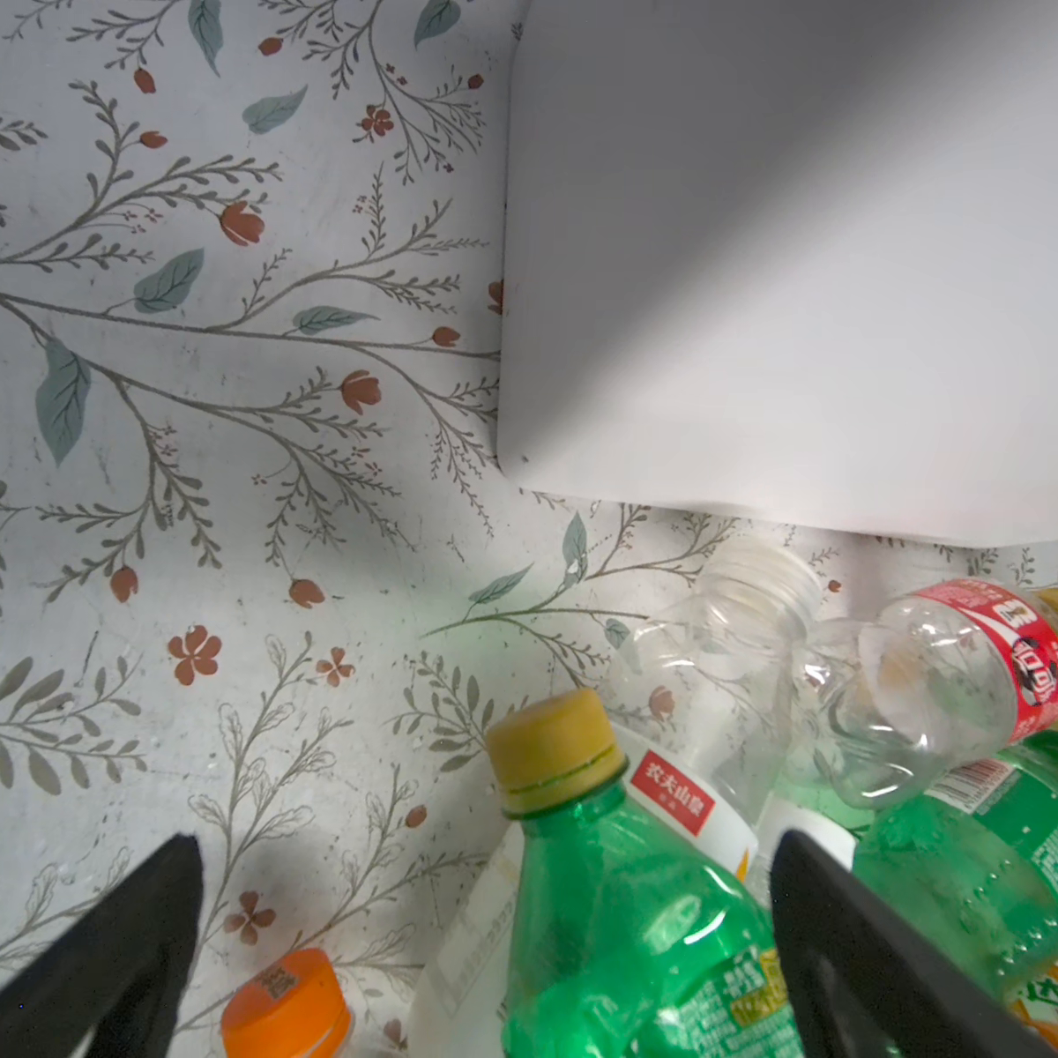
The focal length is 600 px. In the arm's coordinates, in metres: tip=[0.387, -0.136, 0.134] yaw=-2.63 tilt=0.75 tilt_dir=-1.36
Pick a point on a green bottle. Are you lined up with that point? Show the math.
Green bottle: pixel (627, 915)
Where the gripper would land if lowered straight down: (385, 772)
Gap right in the image: about 0.041 m
Gap up in the image: about -0.017 m
Image right, in the arm's axes = (cos(yaw), sin(yaw)) = (cos(-2.63), sin(-2.63)) = (-0.872, -0.490)
Image up, in the arm's axes = (-sin(yaw), cos(yaw)) = (0.490, -0.872)
Move = gap right * image right + gap up * image up = 0.041 * (-0.872, -0.490) + (-0.017) * (0.490, -0.872) = (-0.044, -0.005) m
Goal = tip + move = (0.387, -0.136) + (-0.044, -0.005) = (0.343, -0.141) m
Length of the move = sqrt((-0.044)^2 + (-0.005)^2) = 0.044 m
Lined up (within 0.02 m)? 0.044 >= 0.02, so no
